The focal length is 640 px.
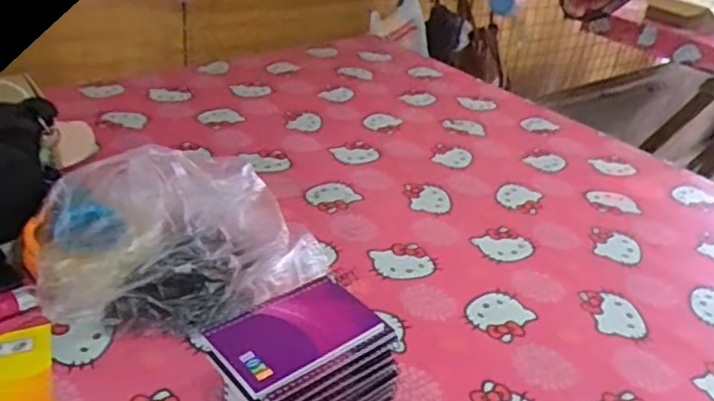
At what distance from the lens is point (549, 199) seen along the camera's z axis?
0.999 m

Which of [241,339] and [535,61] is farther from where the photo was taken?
[535,61]

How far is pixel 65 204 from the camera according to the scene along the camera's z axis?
71.8 cm

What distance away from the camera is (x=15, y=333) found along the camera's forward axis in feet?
2.113

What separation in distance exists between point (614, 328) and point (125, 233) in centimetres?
57.0

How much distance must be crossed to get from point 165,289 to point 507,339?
37.8 centimetres

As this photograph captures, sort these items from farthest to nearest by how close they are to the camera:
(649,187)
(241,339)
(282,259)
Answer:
(649,187), (282,259), (241,339)

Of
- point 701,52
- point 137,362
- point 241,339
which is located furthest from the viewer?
point 701,52

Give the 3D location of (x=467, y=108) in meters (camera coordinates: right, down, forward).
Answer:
(0.223, -0.185, 1.282)

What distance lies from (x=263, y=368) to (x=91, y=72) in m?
0.937

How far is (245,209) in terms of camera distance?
813mm

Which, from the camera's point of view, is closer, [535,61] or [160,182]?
[160,182]

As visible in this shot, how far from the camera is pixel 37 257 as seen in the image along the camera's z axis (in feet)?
2.221

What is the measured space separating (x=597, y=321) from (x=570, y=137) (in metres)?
0.551

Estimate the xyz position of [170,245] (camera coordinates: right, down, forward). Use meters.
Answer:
(-0.207, 0.050, 0.715)

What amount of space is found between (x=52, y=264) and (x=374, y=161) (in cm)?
53.8

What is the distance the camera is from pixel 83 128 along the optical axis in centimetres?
96.6

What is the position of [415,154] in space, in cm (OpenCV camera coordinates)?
(10.1, -8.0, 109.8)

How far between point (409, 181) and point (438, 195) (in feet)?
0.210

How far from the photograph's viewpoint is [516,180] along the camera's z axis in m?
1.051

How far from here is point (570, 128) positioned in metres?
1.262

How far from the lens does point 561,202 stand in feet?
3.268
